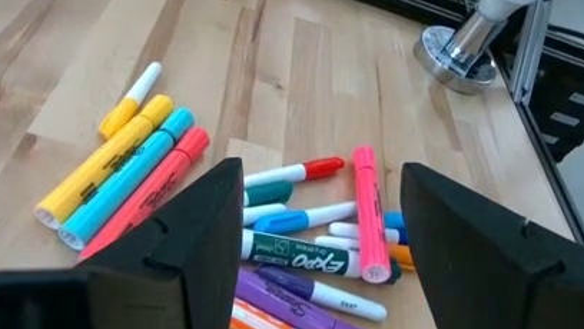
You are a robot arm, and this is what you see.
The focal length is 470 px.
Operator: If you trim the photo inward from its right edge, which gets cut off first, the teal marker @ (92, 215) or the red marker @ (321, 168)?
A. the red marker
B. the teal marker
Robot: A.
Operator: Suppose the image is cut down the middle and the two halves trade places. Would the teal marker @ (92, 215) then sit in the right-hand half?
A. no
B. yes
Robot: B.
